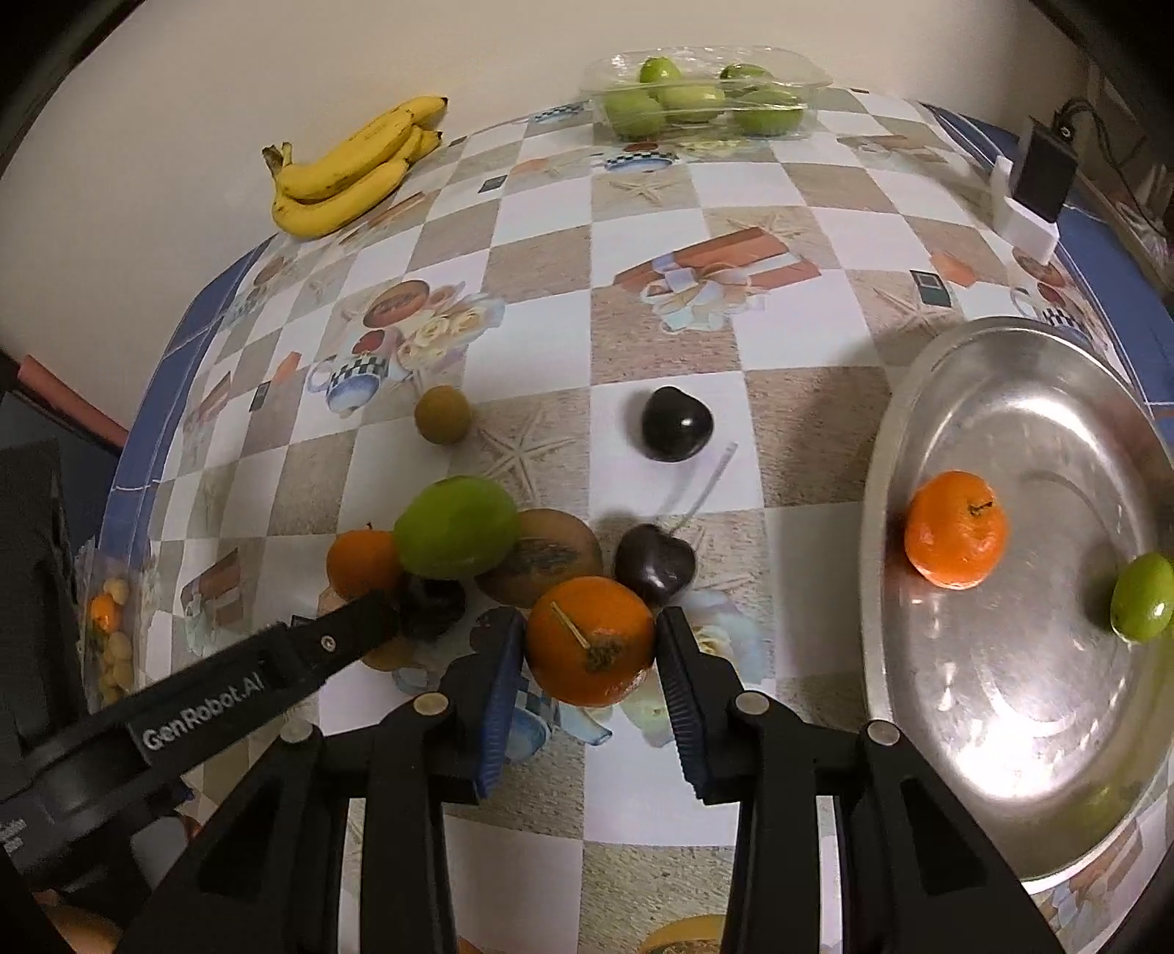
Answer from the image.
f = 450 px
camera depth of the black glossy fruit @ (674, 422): 15.8 cm
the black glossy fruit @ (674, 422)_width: 2.6 cm
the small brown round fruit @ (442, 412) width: 2.6 cm
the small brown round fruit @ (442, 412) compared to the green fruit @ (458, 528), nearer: the green fruit
